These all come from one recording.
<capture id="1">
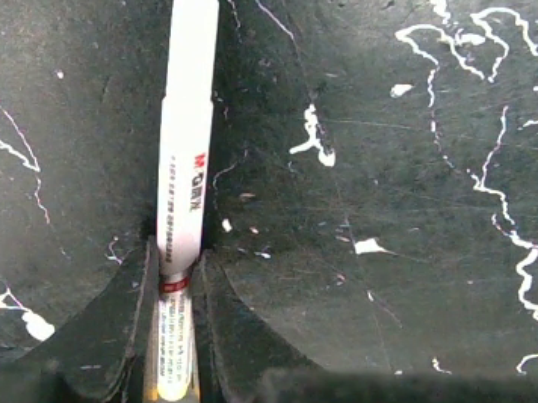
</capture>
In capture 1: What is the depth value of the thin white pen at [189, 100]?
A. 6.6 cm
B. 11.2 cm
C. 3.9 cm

B.

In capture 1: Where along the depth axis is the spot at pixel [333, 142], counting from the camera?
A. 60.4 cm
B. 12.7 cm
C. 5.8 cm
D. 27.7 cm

B.

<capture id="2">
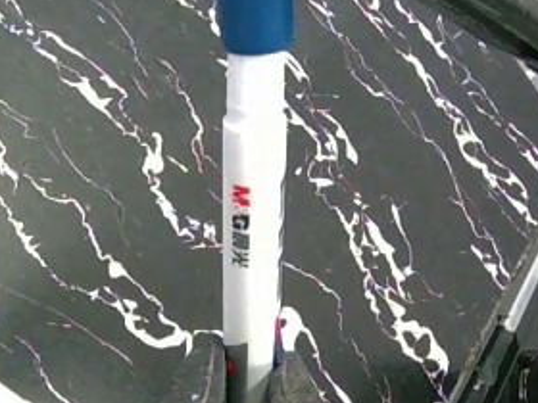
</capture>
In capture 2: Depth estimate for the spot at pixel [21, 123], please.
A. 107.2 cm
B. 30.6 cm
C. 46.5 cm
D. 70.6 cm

B.

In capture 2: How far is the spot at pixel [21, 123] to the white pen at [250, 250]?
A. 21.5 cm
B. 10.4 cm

A.

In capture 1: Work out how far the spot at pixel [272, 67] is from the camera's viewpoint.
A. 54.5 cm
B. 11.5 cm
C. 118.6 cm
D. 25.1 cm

B.

